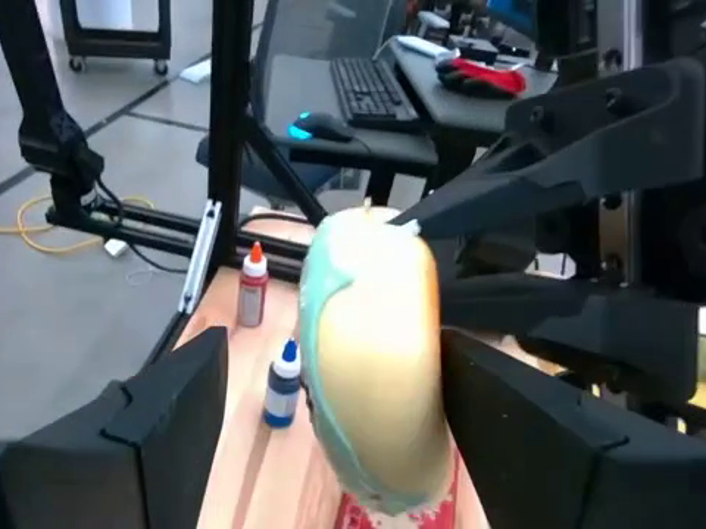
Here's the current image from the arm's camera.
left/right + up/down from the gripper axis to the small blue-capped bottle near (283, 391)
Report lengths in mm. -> left 18mm and down 223mm
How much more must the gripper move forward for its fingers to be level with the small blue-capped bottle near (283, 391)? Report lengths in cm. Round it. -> 30cm
